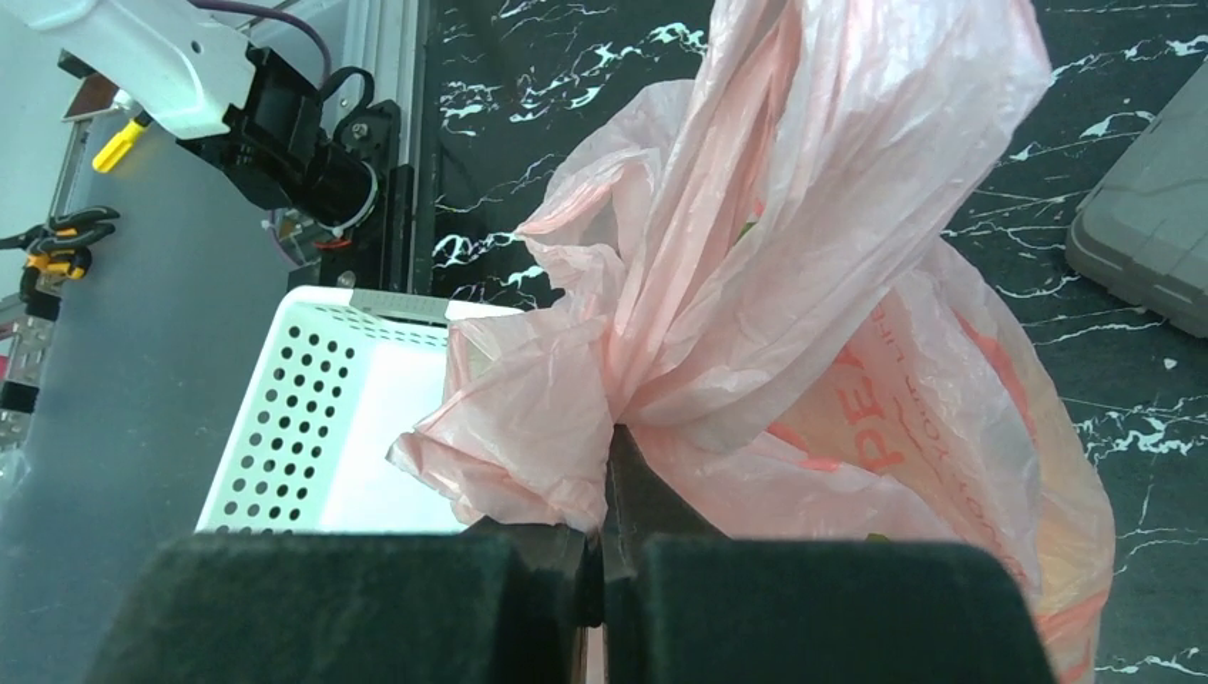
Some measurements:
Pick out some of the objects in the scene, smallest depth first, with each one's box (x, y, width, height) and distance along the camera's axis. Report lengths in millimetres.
1. gray plastic case: [1066, 66, 142, 272], 249 mm
2. white plastic basket: [197, 288, 317, 245], 451 mm

